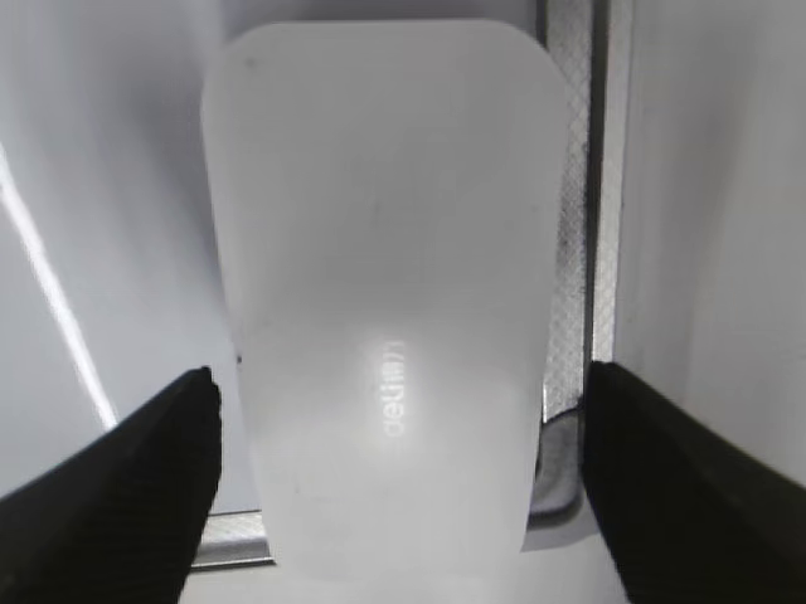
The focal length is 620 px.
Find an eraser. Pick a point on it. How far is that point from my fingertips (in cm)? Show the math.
Where the fingertips would meet: pixel (399, 408), depth: about 12.1 cm
Eraser: pixel (392, 303), depth: about 11.6 cm
Forward = object depth - fingertip depth = 11.6 - 12.1 = -0.5 cm
Right of the fingertips: about -0.1 cm
Down from the fingertips: about -2.1 cm
Total distance = sqrt(forward^2 + right^2 + down^2) = sqrt((-0.5)^2 + (-0.1)^2 + (-2.1)^2) = 2.2 cm
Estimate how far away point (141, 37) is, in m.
0.127
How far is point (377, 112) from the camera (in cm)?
10.4
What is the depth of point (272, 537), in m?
0.145
